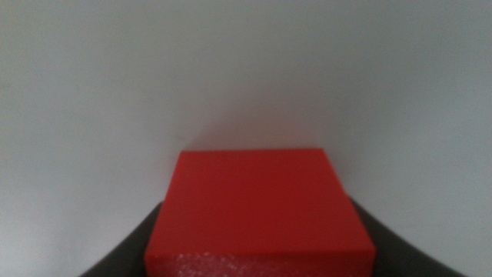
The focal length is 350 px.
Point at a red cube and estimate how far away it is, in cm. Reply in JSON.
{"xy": [258, 219], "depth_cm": 8.3}
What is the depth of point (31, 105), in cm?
9.8
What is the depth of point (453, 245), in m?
0.133
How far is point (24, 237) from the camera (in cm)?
11.6
